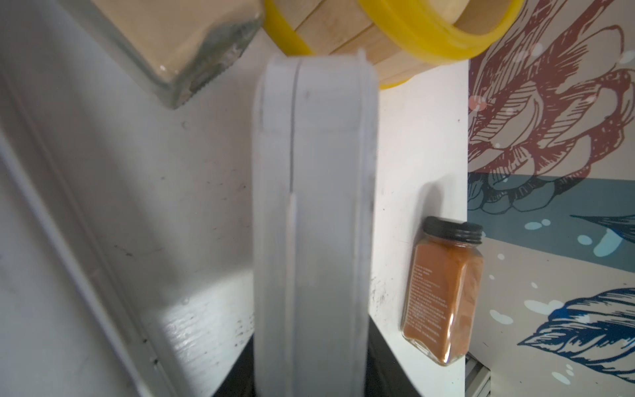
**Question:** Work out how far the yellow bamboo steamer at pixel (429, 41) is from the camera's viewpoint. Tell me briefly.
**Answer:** Around 3.5in.

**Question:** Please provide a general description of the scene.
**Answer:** A pale, elongated case is in front of the camera, above a light surface with some marks on it. Around it are a clear container, a round item with bright rims, and a small jar of powder. A patterned area with flowers and leaves lies along one side.

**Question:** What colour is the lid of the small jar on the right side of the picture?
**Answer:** The lid of the jar is black.

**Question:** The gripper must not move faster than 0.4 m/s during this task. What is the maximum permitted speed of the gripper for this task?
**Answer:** 0.4 m/s

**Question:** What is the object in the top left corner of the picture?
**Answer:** A clear container with beige contents

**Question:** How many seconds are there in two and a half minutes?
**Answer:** There are 150 seconds in two and a half minutes.

